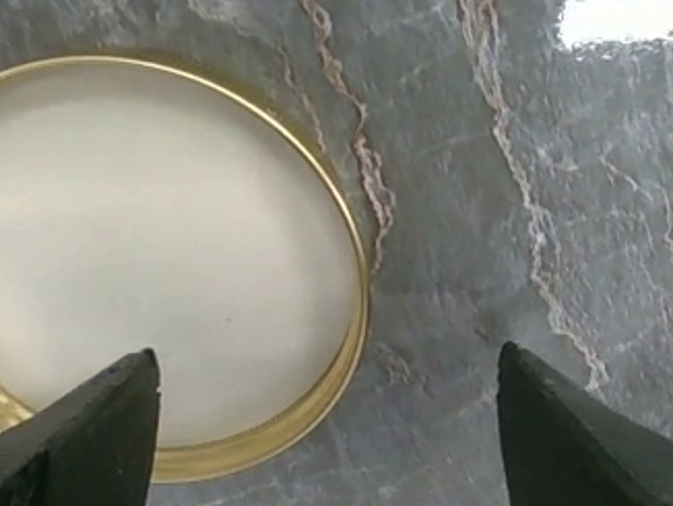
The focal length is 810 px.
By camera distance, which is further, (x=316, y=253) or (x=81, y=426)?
(x=316, y=253)

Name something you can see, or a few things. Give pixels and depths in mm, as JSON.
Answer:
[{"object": "round gold lid", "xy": [129, 267], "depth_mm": 150}]

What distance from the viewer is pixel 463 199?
0.144 meters

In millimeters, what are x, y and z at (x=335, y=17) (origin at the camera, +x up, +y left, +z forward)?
(38, 0, 130)

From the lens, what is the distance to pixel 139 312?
0.155m

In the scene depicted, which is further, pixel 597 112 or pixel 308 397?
pixel 308 397

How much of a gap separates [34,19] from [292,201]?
52 millimetres

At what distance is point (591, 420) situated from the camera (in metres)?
0.106

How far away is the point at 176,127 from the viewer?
0.450ft

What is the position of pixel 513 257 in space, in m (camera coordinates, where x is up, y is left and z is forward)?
(-0.001, -0.032, 0.149)

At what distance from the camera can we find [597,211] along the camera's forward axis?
14.4 cm

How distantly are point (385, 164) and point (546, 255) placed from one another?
0.113 ft

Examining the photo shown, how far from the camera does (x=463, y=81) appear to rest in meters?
0.134

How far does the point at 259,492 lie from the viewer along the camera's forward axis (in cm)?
17.7

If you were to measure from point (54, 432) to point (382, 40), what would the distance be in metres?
0.078

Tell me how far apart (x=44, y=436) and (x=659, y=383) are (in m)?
0.117

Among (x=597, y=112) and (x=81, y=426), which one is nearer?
(x=81, y=426)

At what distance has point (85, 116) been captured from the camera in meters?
0.137
